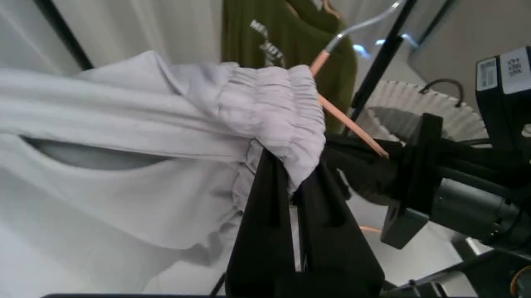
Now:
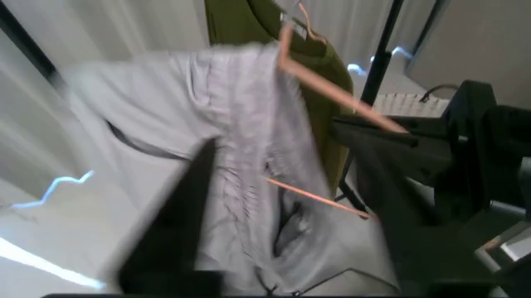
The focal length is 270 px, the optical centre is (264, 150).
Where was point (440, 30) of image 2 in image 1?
[452, 22]
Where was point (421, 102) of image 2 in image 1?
[420, 93]
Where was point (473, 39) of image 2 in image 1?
[482, 36]
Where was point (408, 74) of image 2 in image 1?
[411, 63]
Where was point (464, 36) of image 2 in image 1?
[474, 32]
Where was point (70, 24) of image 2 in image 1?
out of view
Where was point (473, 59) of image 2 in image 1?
[477, 57]
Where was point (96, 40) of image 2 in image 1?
out of view
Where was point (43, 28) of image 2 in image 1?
out of view
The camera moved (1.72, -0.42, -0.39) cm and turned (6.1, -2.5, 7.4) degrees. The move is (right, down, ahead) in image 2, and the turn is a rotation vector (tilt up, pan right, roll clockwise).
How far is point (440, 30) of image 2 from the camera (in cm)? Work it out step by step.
Match in image 1: (452, 22)
Lens distortion: small
With the camera's turn undone = (452, 22) rotated by (-6.1, 2.5, -7.4) degrees = (444, 29)
Shift in x = 444 - 440 = 4 px, too small to triangulate
Depth by eye ≈ 154.0 cm
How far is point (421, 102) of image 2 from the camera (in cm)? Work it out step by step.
Match in image 1: (420, 93)
Lens distortion: small
With the camera's turn undone = (420, 93) rotated by (-6.1, 2.5, -7.4) degrees = (426, 101)
Shift in x = 426 - 421 = 5 px, too small to triangulate
Depth by eye ≈ 103.4 cm
